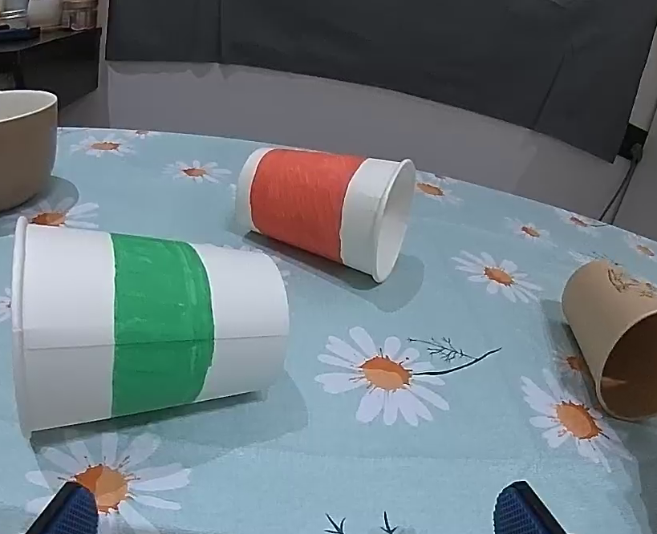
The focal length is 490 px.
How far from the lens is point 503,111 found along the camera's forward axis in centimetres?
100.1

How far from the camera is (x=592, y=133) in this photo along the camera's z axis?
3.383 ft

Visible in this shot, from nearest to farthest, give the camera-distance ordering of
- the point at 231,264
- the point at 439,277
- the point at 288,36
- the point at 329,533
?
the point at 329,533 < the point at 231,264 < the point at 439,277 < the point at 288,36

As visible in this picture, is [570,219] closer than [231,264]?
No

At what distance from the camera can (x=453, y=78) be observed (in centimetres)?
96.0

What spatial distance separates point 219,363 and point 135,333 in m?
0.03

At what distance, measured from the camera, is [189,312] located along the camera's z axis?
0.476 feet

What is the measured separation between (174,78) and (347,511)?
96.0 cm

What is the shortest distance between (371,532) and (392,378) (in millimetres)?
83

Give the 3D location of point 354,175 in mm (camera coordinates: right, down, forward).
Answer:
(14, -48, 257)

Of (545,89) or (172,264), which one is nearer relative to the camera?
(172,264)

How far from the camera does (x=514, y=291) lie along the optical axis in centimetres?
32.4

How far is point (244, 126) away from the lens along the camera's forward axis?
98.9 cm

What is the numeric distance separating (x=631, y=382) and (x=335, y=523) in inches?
7.87

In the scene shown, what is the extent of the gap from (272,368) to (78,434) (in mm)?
75

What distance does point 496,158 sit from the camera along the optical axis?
1.06 m

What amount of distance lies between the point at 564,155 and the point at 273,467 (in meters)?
1.12

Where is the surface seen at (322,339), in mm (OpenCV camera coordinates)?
(-3, 34, 231)

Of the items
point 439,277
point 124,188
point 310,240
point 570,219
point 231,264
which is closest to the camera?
point 231,264

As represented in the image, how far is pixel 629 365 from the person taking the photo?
0.25 metres

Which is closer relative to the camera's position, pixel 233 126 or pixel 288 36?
pixel 288 36

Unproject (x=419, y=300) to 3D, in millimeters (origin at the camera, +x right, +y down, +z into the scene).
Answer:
(53, 18, 283)

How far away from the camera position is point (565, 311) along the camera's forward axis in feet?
0.95
